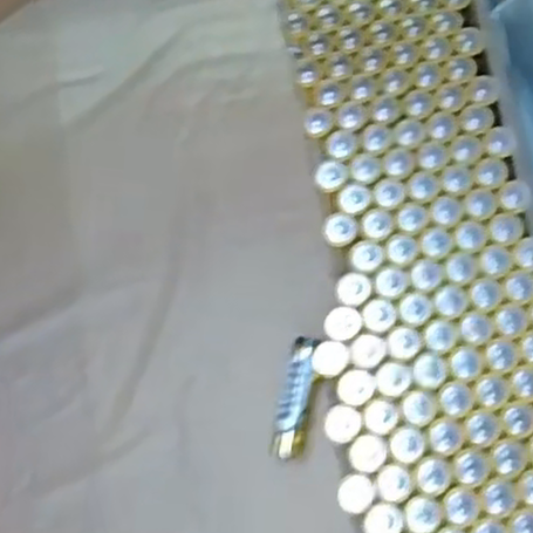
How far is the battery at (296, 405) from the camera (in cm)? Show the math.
Endpoints: (308, 337), (284, 460)
True size ≈ 5.2 cm
Size in the image = √((308 - 284)² + (460 - 337)²) = 125 px
Focal length ≈ 870 px
Depth = focal length · true size / size in the image = 870 · 5.2 / 125 = 36.2 cm
